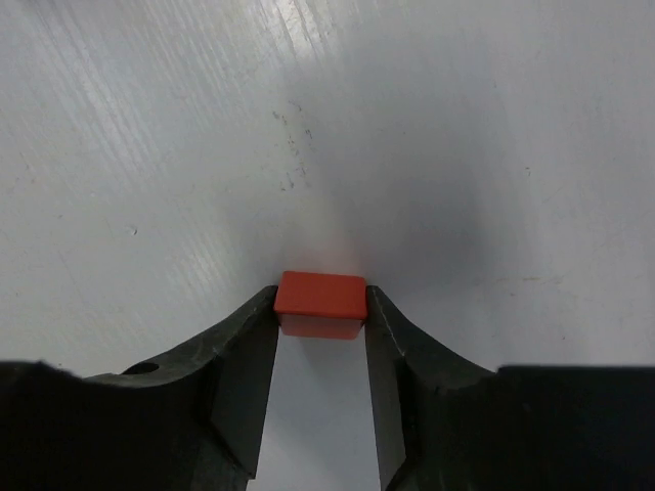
Has the red-orange wooden block near [321, 295] got more than 19 cm of space between it and the camera? (yes/no)
=> no
I'd like the distance from the camera to the point at [531, 341]. In centimetres, please.
=> 15.7 cm
What is the Euclidean distance between the red-orange wooden block near [321, 295] and the point at [231, 23]? In centimetres, please.
=> 8.8 cm
